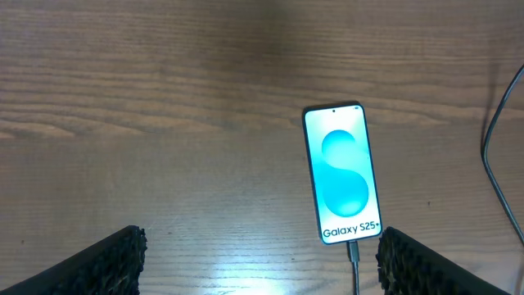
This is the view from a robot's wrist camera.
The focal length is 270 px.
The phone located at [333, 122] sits 0.312m from the camera.
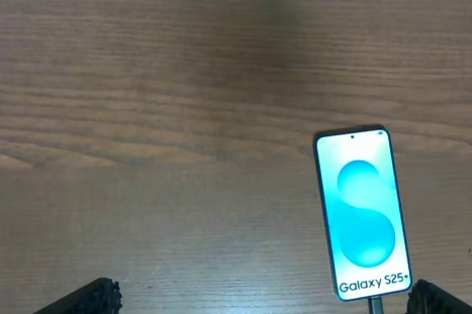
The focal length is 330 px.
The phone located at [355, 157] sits 0.312m from the camera.
